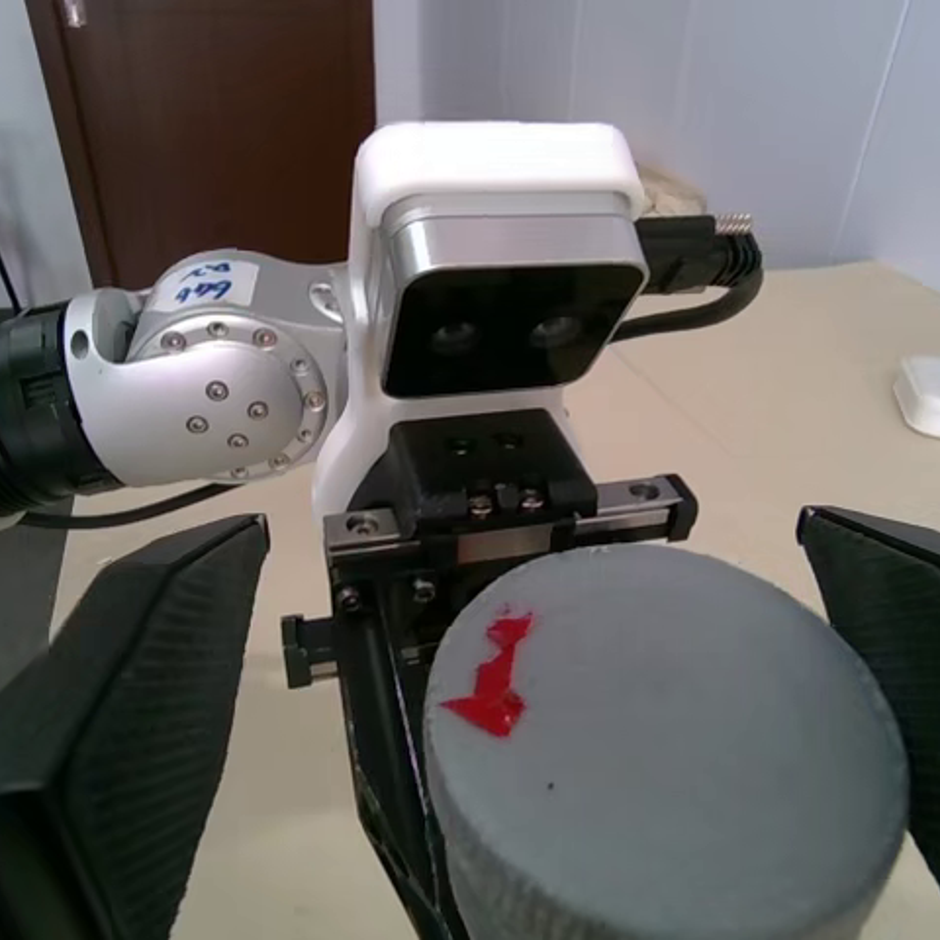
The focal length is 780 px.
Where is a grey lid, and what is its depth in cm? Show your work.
Pixel: (664, 725)
Opposite edges: (423, 741), (901, 741)
Size in pixels = 901 − 423 = 478 px
Real size ≈ 4.6 cm
Distance from the camera = focal length × real size ÷ size in pixels = 780 × 4.6 ÷ 478 = 7.5 cm
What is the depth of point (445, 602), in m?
0.140
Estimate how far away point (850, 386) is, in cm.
58.8
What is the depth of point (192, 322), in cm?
20.7
